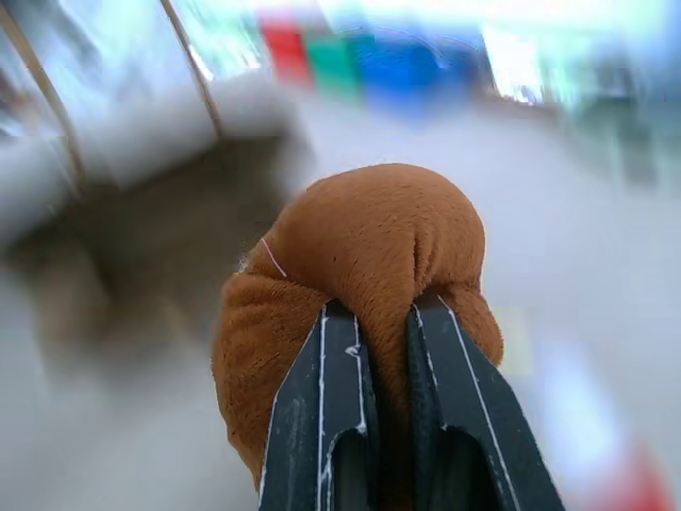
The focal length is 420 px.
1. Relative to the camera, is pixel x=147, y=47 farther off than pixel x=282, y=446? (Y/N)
Y.
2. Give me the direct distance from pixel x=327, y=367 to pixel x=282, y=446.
It comes to 0.014 m.
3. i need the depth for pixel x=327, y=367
About 0.069 m.
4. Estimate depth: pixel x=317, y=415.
0.063 m or so.
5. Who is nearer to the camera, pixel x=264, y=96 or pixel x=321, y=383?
Looks like pixel x=321, y=383.
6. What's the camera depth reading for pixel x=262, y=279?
Somewhere near 0.117 m.
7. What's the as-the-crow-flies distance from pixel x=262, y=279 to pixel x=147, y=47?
It comes to 1.224 m.
